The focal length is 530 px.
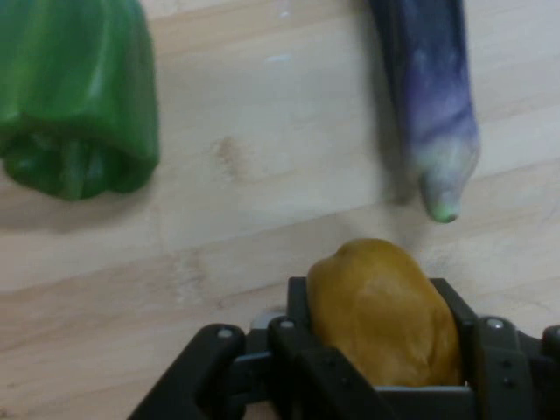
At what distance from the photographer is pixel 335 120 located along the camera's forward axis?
241 millimetres

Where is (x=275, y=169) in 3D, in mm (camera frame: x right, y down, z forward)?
(-2, -18, 235)

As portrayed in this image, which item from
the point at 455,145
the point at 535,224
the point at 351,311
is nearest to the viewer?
the point at 351,311

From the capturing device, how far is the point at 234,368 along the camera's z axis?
0.128 m

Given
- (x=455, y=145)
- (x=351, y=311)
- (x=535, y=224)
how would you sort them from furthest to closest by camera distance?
(x=535, y=224) → (x=455, y=145) → (x=351, y=311)

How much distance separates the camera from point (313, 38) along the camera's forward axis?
25.4 centimetres

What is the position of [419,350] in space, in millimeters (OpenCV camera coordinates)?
(36, 36, 138)

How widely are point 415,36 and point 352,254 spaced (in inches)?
4.22

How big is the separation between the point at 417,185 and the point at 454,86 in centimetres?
4.3

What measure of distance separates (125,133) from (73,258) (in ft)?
0.222

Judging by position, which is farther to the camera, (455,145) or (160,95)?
(160,95)

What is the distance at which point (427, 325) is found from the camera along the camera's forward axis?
0.142 meters

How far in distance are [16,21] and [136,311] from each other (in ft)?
0.392

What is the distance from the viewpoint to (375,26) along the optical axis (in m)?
0.253

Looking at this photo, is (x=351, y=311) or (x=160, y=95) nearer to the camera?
(x=351, y=311)

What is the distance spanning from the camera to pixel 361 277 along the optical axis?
0.154m

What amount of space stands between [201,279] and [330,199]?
6.5 centimetres

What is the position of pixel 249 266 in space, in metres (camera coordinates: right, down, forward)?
(-0.013, 0.024, 0.223)

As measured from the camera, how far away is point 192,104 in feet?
0.808

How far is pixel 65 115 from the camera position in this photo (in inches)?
7.10

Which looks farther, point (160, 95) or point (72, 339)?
point (160, 95)

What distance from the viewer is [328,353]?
4.46 inches

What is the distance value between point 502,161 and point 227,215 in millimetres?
122
